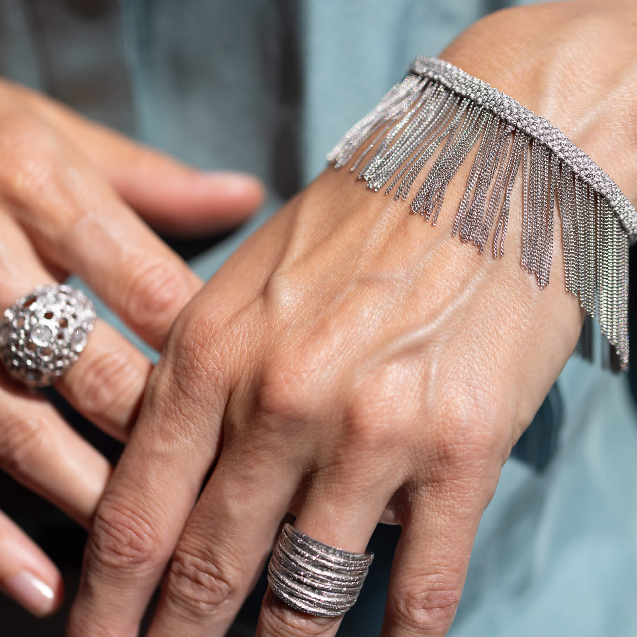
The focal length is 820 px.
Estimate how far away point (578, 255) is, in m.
0.182
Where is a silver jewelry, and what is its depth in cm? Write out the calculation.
Position in the image: (316, 574)
Endpoints: (271, 558), (359, 590)
Size in pixels = √((359 − 271)² + (590 − 558)²) = 94 px
Physical size ≈ 2.0 cm
Distance from the camera = focal length × physical size ÷ size in pixels = 820 × 2.0 ÷ 94 = 17.4 cm
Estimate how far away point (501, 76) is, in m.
0.188
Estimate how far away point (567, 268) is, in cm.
18.1
